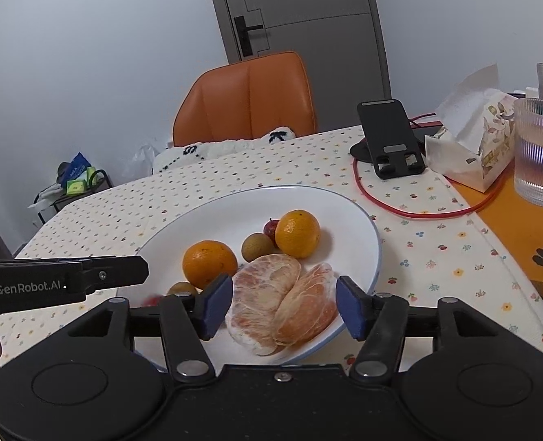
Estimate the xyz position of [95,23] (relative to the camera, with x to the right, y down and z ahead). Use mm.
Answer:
(-1079, -1163, 1318)

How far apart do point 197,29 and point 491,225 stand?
171.2 centimetres

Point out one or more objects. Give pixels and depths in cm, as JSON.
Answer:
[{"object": "tissue box", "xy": [473, 142], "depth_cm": 25.4}]

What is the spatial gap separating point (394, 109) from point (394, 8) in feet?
4.159

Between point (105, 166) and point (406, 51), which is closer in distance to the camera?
point (406, 51)

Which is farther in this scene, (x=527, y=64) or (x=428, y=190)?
(x=527, y=64)

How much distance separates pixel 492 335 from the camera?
6.2cm

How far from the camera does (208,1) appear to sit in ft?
4.367

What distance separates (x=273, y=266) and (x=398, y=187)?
181 millimetres

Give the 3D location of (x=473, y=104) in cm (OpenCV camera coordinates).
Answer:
(22.1, -12.5, 26.3)

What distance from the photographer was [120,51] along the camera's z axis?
144.1cm

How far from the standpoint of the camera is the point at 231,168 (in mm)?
490

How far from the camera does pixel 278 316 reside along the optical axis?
0.619 feet

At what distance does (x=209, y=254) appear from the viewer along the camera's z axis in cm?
22.8

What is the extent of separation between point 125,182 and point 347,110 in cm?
151.2

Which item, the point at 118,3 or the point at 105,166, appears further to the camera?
the point at 105,166

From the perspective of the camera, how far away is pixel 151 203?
1.500ft

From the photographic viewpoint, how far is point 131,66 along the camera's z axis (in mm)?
1496
